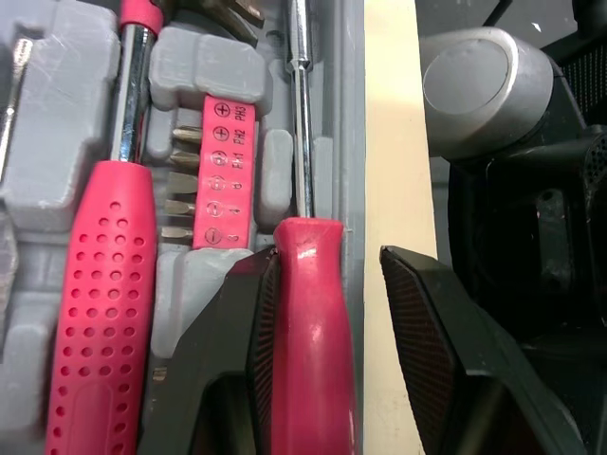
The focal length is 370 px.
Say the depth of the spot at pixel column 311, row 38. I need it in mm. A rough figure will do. 130
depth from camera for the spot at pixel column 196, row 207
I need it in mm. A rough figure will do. 104
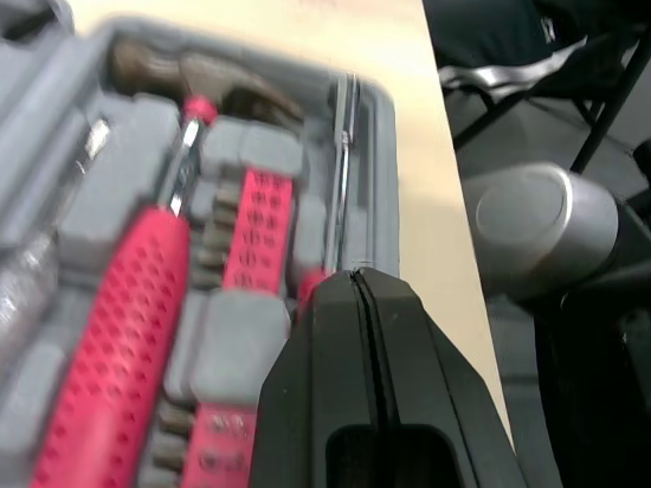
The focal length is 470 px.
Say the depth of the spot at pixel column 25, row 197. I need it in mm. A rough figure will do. 123
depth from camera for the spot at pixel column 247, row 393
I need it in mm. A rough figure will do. 107
